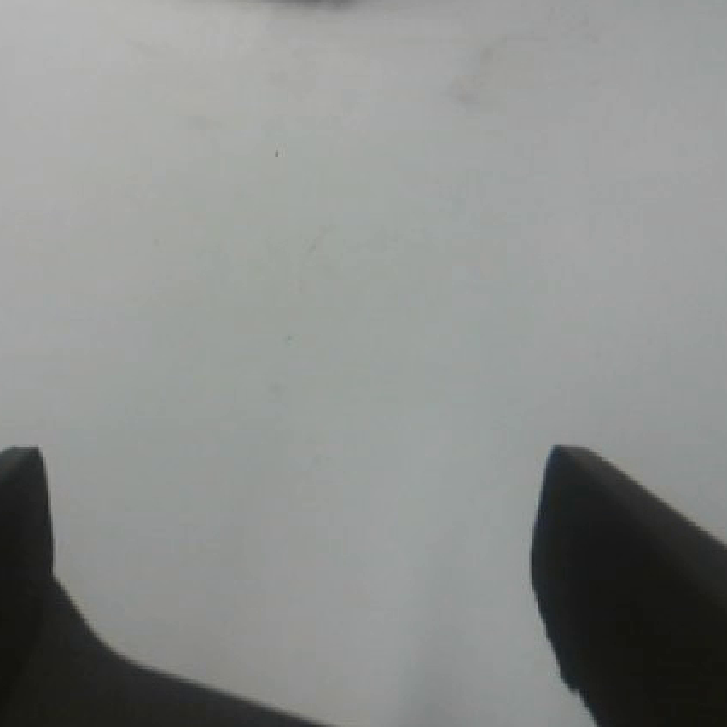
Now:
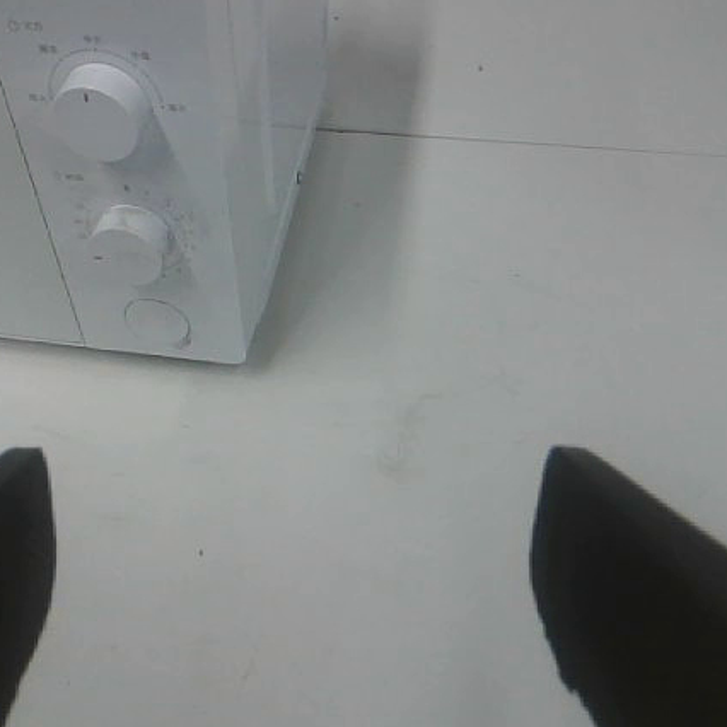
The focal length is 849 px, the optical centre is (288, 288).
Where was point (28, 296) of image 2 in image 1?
out of view
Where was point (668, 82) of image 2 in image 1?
out of view
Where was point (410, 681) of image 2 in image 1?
[460, 264]
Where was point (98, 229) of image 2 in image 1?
out of view
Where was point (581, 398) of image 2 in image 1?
[665, 49]
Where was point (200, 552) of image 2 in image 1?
[275, 152]
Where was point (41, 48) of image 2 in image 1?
out of view
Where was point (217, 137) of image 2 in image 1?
out of view
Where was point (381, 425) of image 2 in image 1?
[459, 61]
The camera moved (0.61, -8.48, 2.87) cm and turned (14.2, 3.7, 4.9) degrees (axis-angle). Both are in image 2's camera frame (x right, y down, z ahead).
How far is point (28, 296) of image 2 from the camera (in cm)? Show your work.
Same point in image 1: out of view, so can't triangulate
Estimated depth ~ 45.8 cm
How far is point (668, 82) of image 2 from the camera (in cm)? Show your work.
Same point in image 1: out of view, so can't triangulate
Estimated depth ~ 67.2 cm
